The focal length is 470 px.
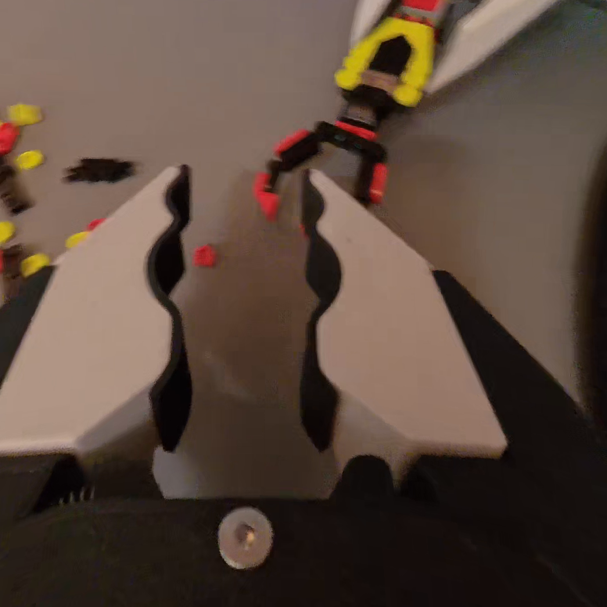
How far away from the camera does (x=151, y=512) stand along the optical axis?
0.06 m

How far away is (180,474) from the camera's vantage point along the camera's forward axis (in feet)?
0.53

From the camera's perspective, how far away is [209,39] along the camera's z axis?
22.0 centimetres

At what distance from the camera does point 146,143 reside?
19.4cm

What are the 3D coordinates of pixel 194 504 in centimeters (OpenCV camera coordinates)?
(-1.3, 2.2, 5.7)

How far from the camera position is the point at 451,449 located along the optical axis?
70mm

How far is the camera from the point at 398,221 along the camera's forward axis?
21.3cm

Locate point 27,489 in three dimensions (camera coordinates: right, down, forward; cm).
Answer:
(-3.5, 2.2, 5.9)

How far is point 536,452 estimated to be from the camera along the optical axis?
7.1 centimetres

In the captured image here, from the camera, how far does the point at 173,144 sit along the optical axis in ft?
0.65

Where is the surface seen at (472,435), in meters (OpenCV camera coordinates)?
(0.022, 0.017, 0.072)

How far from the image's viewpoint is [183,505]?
57mm
